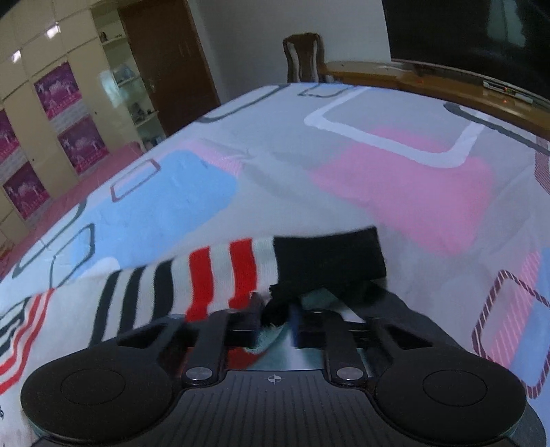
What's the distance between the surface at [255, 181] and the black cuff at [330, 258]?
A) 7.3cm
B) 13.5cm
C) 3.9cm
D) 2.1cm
B
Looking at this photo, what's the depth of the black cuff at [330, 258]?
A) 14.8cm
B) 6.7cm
A
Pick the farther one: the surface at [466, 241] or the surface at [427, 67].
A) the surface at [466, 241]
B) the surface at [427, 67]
B
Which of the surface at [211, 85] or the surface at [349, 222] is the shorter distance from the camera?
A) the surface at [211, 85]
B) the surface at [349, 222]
B
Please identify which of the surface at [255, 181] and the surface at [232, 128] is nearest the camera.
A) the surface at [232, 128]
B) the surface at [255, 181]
B
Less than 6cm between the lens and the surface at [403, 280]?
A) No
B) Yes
A
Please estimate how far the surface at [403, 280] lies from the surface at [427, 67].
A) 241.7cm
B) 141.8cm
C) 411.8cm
B
